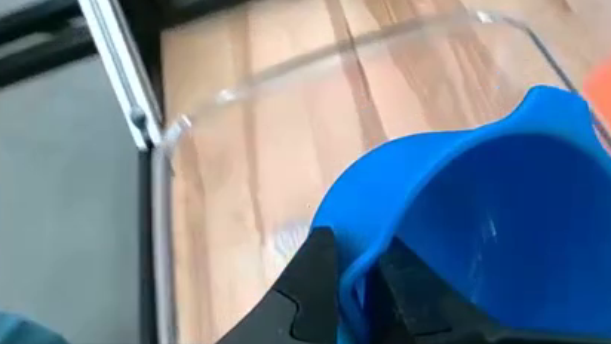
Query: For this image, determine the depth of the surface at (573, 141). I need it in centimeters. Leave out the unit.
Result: 11.0
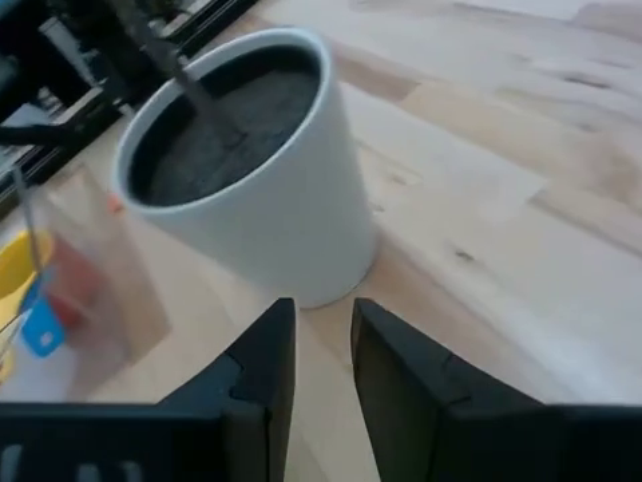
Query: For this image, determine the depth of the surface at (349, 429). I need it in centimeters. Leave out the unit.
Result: 24.3
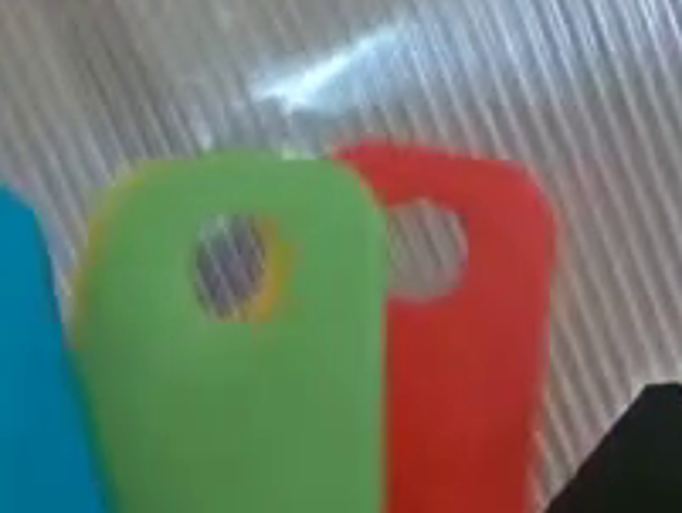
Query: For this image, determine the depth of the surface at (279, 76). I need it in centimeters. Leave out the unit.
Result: 16.3
